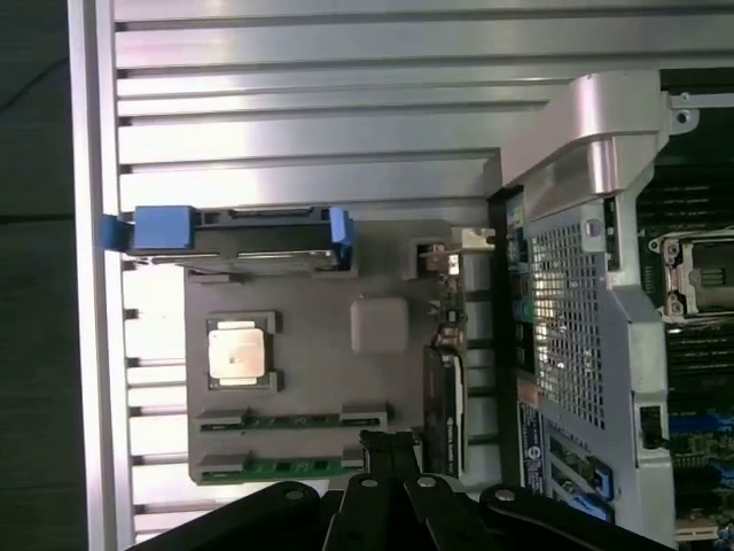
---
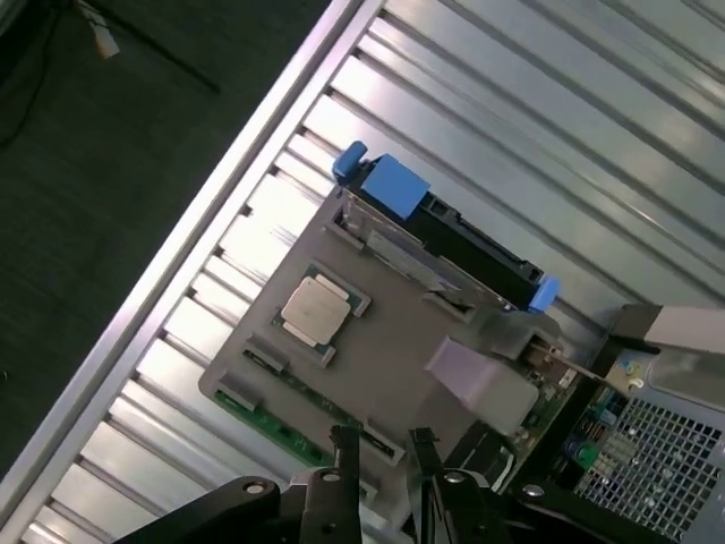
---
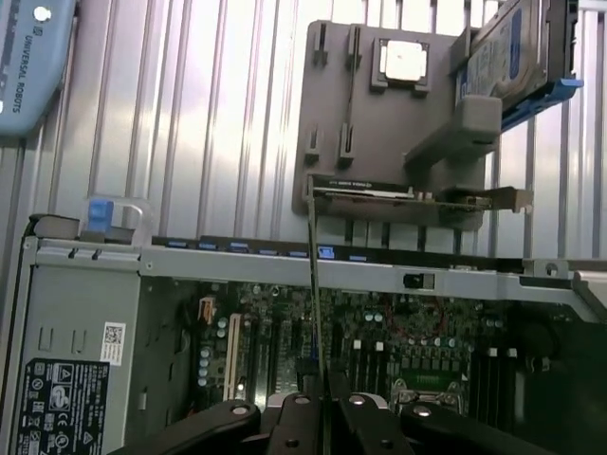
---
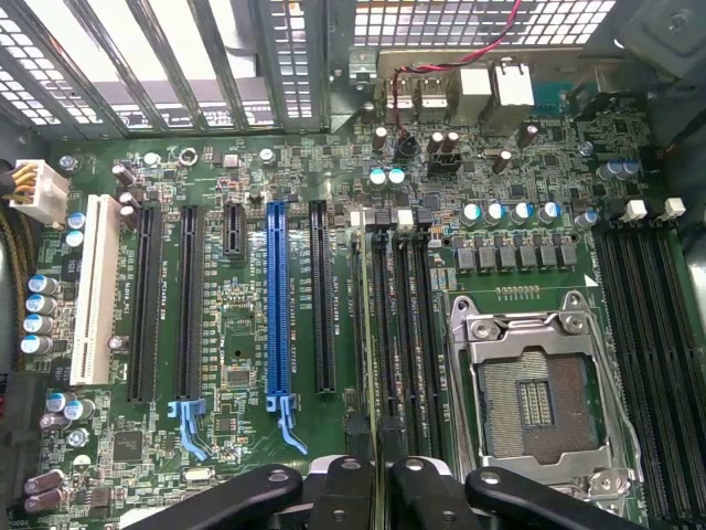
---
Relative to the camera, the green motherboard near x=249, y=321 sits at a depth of 20.2 cm.
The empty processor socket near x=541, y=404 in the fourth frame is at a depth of 19.6 cm.
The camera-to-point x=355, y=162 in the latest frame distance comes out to 22.4 cm.
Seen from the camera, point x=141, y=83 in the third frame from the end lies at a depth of 119.9 cm.
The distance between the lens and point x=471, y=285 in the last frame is 21.0 cm.
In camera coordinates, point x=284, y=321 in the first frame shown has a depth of 36.4 cm.
